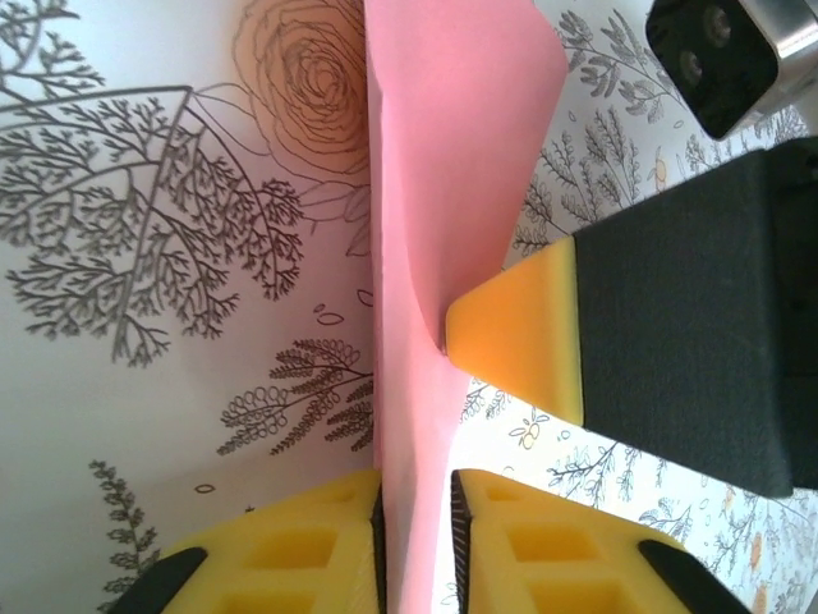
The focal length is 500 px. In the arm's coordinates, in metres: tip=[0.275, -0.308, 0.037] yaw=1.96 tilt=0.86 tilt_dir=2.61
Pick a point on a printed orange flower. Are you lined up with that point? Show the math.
Printed orange flower: pixel (299, 51)
Where the gripper would land, going straight down: (356, 466)
Offset right in the picture ≈ -0.014 m
Offset up in the picture ≈ 0.086 m
Picture right, in the arm's axes = (cos(yaw), sin(yaw)) = (cos(1.96), sin(1.96)) = (-0.379, 0.925)
Picture up, in the arm's axes = (-sin(yaw), cos(yaw)) = (-0.925, -0.379)
Move = offset right * picture right + offset up * picture up = -0.014 * (-0.379, 0.925) + 0.086 * (-0.925, -0.379) = (-0.074, -0.046) m
Target = tip + move = (0.275, -0.308) + (-0.074, -0.046) = (0.201, -0.354) m
Length of the move = sqrt((-0.074)^2 + (-0.046)^2) = 0.087 m
Lined up (within 0.02 m)? 0.087 >= 0.02, so no
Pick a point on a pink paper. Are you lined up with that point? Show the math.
Pink paper: pixel (467, 73)
Where the gripper would land, going straight down: (356, 466)
Offset right in the picture ≈ 0.032 m
Offset up in the picture ≈ 0.095 m
Picture right, in the arm's axes = (cos(yaw), sin(yaw)) = (cos(1.96), sin(1.96)) = (-0.379, 0.925)
Picture up, in the arm's axes = (-sin(yaw), cos(yaw)) = (-0.925, -0.379)
Move = offset right * picture right + offset up * picture up = 0.032 * (-0.379, 0.925) + 0.095 * (-0.925, -0.379) = (-0.100, -0.006) m
Target = tip + move = (0.275, -0.308) + (-0.100, -0.006) = (0.175, -0.314) m
Length of the move = sqrt((-0.100)^2 + (-0.006)^2) = 0.100 m
Lined up (within 0.02 m)? 0.100 >= 0.02, so no
